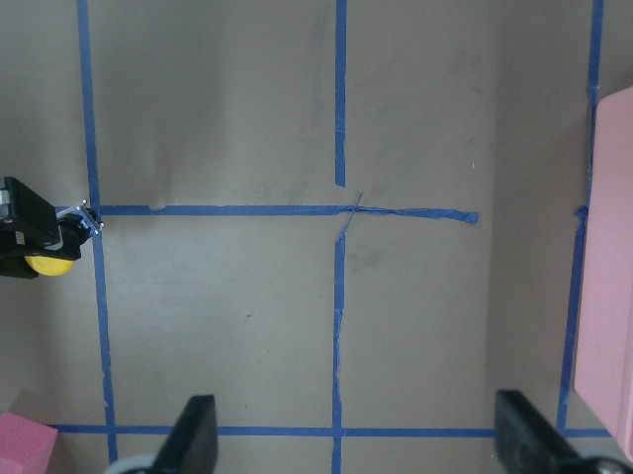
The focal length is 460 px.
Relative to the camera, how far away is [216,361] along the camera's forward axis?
47.5 centimetres

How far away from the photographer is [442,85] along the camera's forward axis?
0.427 metres

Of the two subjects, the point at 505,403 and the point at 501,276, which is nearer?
the point at 505,403

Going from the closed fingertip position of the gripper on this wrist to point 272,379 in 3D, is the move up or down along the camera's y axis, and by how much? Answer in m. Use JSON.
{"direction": "down", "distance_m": 0.089}

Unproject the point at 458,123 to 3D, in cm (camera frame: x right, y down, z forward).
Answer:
(13.2, -10.8, 43.2)

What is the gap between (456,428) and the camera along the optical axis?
18.92 inches

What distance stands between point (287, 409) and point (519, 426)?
15.22 inches

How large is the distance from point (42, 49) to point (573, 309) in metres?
0.571

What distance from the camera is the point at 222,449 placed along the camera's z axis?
0.491m

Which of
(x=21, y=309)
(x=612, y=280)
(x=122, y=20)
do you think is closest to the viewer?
(x=612, y=280)

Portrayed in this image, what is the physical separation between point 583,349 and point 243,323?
13.31 inches

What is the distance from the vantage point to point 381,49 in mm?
423

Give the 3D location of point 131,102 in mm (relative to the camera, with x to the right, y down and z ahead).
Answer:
(-177, -130, 435)

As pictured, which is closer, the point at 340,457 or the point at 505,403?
the point at 505,403

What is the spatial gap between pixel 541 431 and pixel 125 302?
0.431 m

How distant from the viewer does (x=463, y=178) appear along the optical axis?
0.440 meters

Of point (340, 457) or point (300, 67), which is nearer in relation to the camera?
point (300, 67)

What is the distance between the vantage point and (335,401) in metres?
0.479

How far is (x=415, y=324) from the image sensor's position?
464 mm

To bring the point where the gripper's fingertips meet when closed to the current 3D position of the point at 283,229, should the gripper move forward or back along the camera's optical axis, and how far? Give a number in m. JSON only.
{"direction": "forward", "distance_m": 0.291}

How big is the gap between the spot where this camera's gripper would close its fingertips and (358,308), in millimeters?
304

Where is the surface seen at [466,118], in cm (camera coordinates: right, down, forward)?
(13.9, -11.3, 43.1)

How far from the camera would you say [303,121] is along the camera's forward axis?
0.435 meters

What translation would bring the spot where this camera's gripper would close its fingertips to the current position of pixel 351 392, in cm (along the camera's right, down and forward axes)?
(2.3, 10.2, 31.7)

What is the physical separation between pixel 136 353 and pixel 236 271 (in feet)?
0.452

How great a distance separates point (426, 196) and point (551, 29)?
187 millimetres

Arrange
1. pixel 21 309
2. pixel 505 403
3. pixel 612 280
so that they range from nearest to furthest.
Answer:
1. pixel 505 403
2. pixel 612 280
3. pixel 21 309
